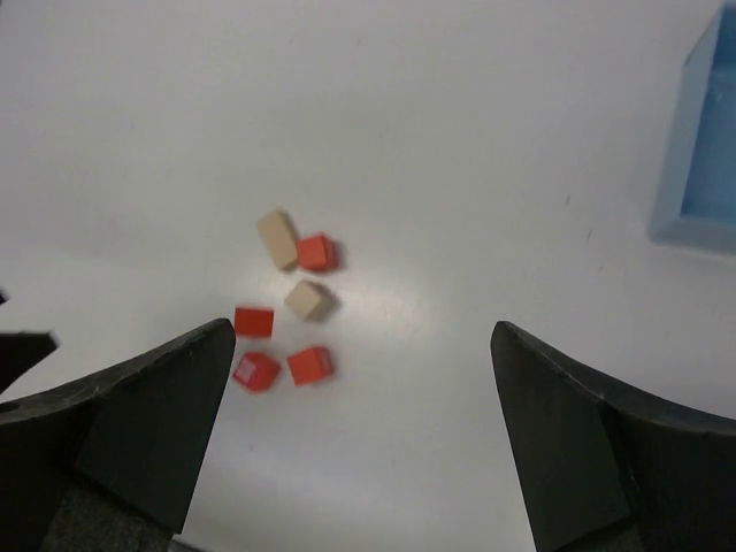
estimated depth of the blue box seen at (679, 150): 0.339 m
depth reading for the spot at pixel (643, 444): 0.064 m
the spot at pixel (630, 183) compared to the spot at pixel (512, 339), nearer: the spot at pixel (512, 339)
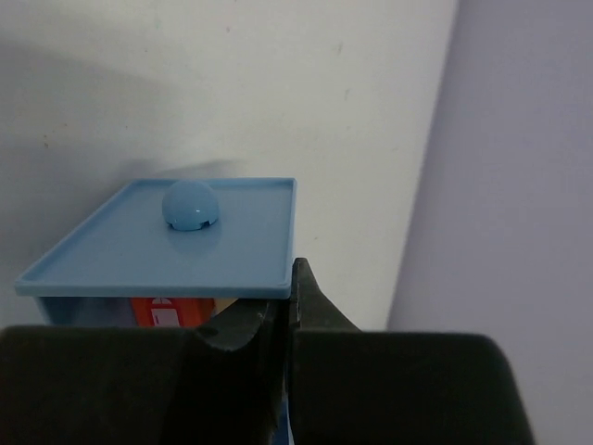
estimated depth of the wood blocks seen at (173, 312): 0.126 m
depth reading for the spot at pixel (138, 178): 0.159 m
the spot at pixel (201, 331) compared to the spot at pixel (212, 167), nearer: the spot at pixel (201, 331)
